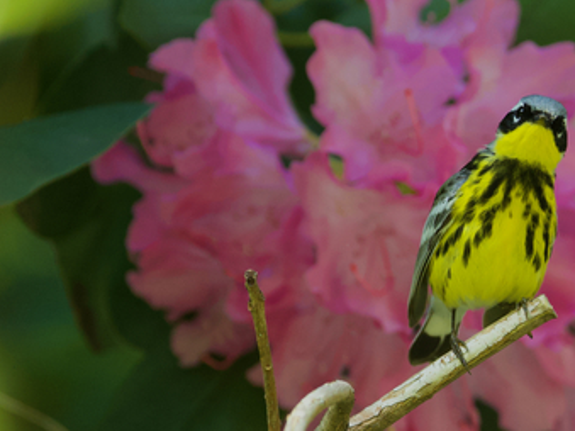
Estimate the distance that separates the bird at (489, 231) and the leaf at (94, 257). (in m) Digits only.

0.212

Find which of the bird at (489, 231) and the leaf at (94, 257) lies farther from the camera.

leaf

